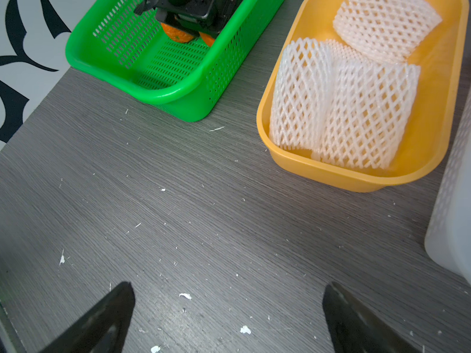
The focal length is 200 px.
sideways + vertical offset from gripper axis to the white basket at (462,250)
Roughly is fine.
0.12 meters to the right, then 0.01 meters up
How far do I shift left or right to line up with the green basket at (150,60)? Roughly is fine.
0.16 meters to the left
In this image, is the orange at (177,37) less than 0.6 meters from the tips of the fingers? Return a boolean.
true
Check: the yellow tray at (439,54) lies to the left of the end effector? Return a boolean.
false
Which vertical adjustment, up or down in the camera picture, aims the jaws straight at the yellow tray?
up
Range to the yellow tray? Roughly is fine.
roughly 0.21 meters
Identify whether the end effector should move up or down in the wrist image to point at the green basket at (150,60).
up
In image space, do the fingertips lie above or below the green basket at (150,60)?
below
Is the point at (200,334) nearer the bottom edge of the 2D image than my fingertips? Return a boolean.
true
